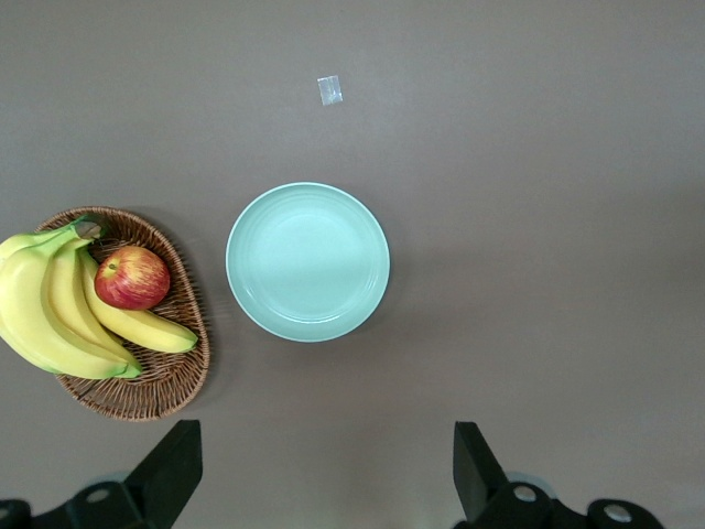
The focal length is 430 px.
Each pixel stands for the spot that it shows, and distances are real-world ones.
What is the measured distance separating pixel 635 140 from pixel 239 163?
18.88 inches

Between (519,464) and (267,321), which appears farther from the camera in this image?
(519,464)

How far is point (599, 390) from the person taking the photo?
0.583 m

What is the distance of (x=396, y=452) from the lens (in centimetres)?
60.2

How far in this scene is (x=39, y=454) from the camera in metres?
0.600

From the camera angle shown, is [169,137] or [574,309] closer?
[169,137]

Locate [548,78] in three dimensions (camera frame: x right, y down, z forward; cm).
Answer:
(22.5, -22.3, 49.6)

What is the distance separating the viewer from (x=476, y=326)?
1.844 feet

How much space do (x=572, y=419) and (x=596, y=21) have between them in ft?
1.659

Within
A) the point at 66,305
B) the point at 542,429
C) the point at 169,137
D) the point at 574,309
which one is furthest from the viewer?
the point at 542,429

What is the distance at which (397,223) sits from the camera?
53.3 centimetres

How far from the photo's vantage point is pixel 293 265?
1.768 ft

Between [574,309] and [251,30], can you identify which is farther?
[574,309]

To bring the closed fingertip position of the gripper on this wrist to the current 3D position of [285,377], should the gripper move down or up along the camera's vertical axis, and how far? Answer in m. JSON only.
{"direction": "down", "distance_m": 0.084}

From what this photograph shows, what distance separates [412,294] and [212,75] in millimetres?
358

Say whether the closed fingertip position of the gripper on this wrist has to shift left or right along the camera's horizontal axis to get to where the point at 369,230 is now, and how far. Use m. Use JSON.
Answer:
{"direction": "right", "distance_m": 0.027}

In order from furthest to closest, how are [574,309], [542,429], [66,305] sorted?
1. [542,429]
2. [574,309]
3. [66,305]

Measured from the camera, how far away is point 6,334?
17.25 inches

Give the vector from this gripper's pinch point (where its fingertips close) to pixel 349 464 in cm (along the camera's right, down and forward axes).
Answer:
(0.1, 21.6, 44.2)

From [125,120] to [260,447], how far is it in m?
0.461

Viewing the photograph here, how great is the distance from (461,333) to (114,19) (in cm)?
56.0

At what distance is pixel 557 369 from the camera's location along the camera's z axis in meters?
0.576

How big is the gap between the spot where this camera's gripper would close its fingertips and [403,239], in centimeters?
39.2

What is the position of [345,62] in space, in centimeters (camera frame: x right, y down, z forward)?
(-1.2, -24.0, 49.2)

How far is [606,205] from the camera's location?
1.734 feet

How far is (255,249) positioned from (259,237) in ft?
0.054

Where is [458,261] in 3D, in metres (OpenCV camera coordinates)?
(0.131, -0.010, 0.543)
